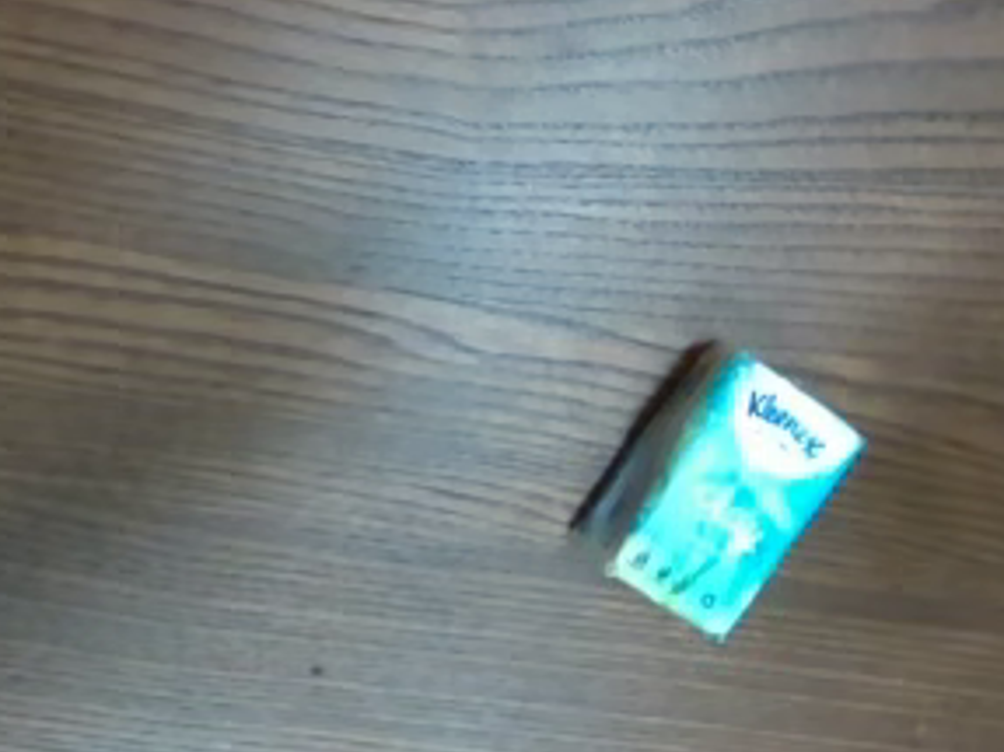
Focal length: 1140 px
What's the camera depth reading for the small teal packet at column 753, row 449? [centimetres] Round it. ~32 cm.
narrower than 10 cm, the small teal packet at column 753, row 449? Yes.
